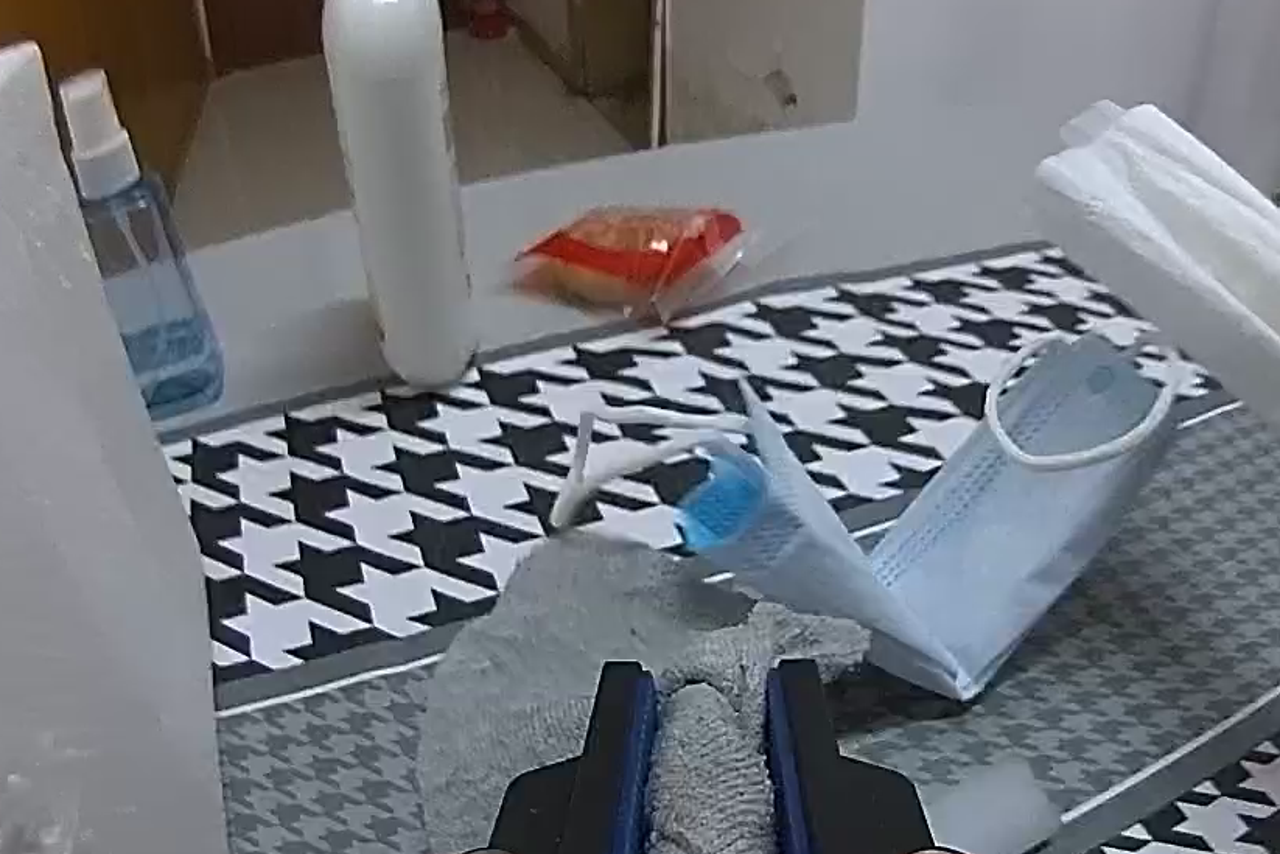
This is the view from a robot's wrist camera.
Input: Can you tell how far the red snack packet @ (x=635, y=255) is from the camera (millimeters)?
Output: Approx. 362 millimeters.
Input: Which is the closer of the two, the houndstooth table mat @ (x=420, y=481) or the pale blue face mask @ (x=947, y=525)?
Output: The pale blue face mask.
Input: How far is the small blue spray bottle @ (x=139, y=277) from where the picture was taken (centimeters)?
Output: Approx. 29.1 centimeters.
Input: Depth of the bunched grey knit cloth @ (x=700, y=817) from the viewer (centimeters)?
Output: Approx. 9.7 centimeters.
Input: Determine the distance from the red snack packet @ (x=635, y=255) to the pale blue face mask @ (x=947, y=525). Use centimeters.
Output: Approx. 18.4 centimeters.
